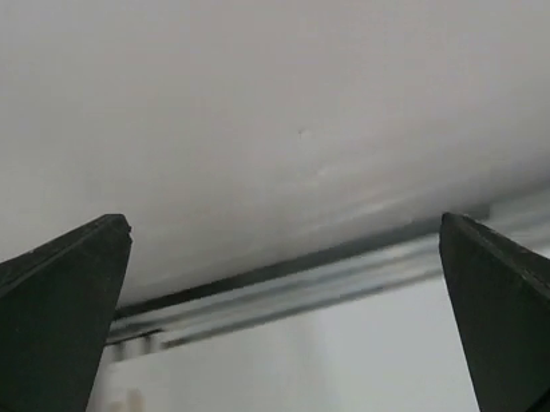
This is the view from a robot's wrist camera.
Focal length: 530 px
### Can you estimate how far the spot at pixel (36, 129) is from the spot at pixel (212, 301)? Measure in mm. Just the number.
285

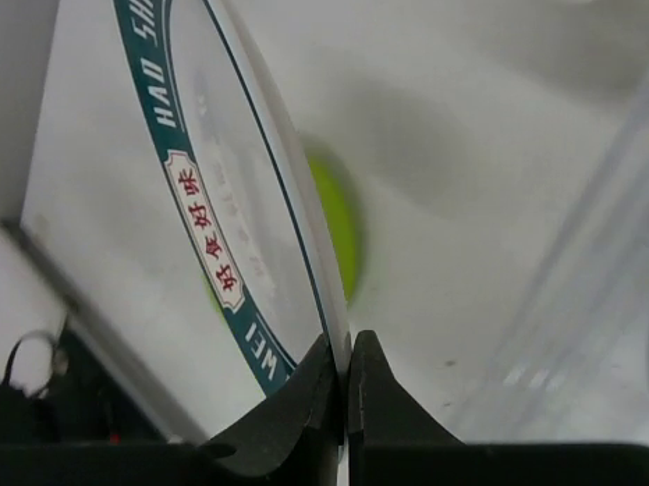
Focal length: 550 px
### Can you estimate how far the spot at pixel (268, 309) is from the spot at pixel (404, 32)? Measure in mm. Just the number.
202

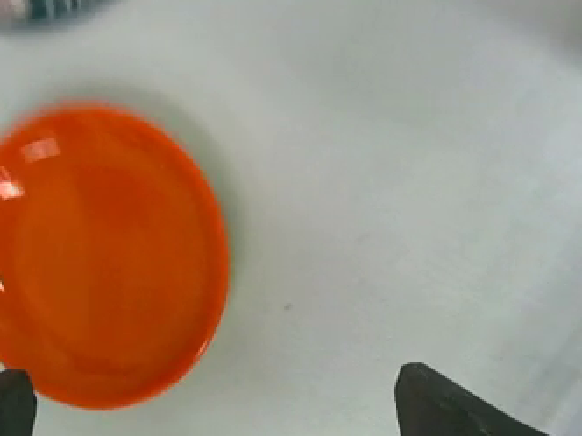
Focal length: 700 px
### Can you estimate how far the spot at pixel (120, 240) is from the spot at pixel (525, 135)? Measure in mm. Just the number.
199

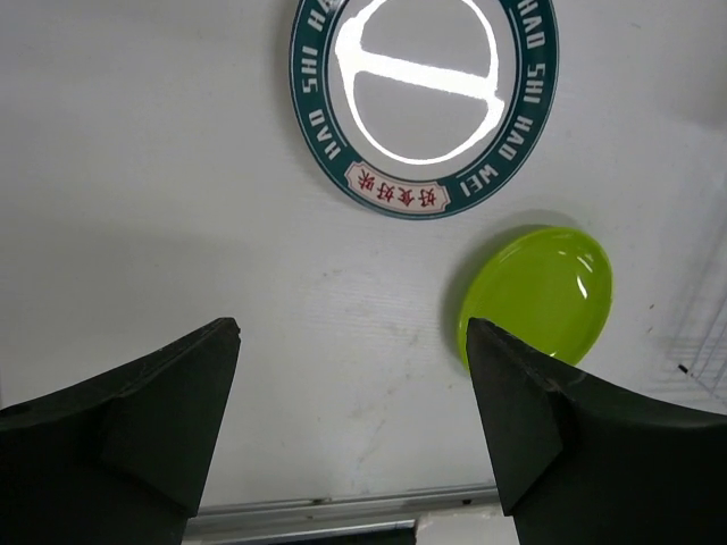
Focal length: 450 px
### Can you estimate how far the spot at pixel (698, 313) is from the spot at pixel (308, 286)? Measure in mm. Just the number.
409

